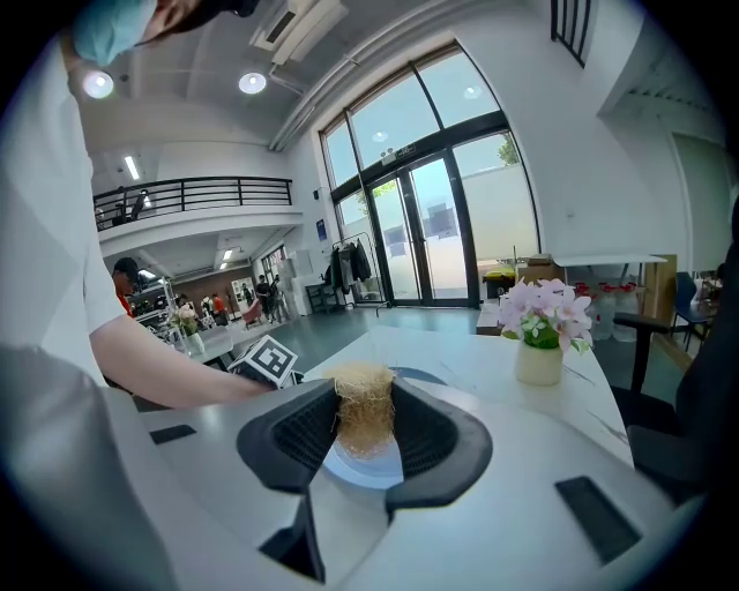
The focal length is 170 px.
i need the depth for the spot at pixel x=401, y=170
Approximately 2.54 metres.
Of the spot at pixel x=473, y=212 and the spot at pixel x=313, y=289, which lies nearer to the camera?
The nearer one is the spot at pixel x=473, y=212.
Need depth of the spot at pixel x=372, y=251 from the camera.
Somewhere near 3.31 metres.
Roughly how far is the spot at pixel x=448, y=236 from the spot at pixel x=313, y=289 in the actual scene?
Approximately 3.15 metres.
Camera-to-spot at pixel x=456, y=261 range?
I'd say 2.43 metres.
